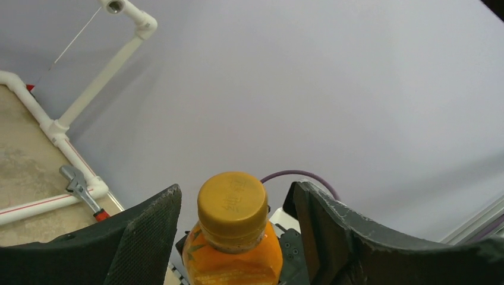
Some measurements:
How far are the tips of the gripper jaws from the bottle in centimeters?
From the end effector fingertips to the bottle it is 4 centimeters.
